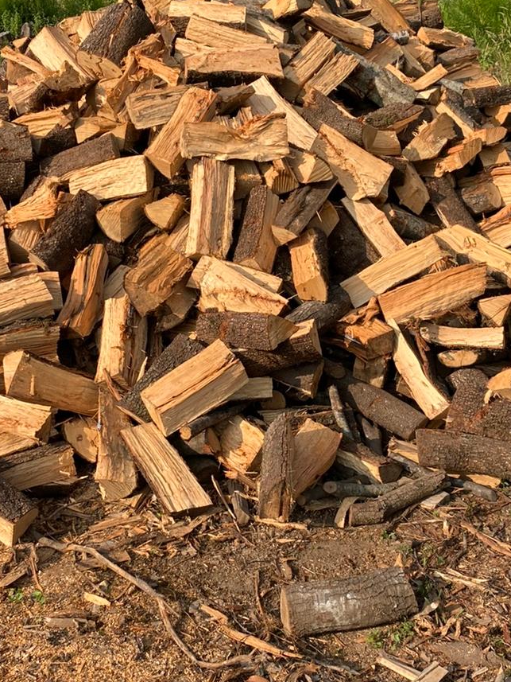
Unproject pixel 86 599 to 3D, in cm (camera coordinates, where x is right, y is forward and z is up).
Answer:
(-68, 326, -104)

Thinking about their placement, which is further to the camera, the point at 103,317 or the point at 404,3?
the point at 404,3

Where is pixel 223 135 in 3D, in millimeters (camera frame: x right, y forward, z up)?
(-174, 4475, 1119)

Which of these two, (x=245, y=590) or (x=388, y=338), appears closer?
(x=245, y=590)

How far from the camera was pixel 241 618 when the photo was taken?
3.17 metres

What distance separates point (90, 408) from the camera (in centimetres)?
413

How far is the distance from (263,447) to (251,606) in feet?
2.49

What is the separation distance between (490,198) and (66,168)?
262 cm

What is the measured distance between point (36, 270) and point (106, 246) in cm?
45

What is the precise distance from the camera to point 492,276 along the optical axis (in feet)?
14.9

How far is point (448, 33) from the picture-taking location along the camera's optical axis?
649cm

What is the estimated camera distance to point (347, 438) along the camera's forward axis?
4106 millimetres

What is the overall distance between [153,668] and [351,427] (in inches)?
66.7

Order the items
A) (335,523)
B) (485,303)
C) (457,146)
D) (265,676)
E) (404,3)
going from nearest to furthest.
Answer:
(265,676), (335,523), (485,303), (457,146), (404,3)

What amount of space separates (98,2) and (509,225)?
825 cm

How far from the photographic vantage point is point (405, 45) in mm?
6245

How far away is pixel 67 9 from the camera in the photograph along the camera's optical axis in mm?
11122

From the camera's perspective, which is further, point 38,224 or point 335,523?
point 38,224

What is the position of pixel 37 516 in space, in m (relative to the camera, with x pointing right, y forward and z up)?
(-1.01, 3.76, -0.82)

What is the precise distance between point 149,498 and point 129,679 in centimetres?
108

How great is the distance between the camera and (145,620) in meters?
3.16

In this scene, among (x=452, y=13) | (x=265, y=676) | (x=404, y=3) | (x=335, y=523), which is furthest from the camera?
(x=452, y=13)

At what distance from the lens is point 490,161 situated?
5.41 m
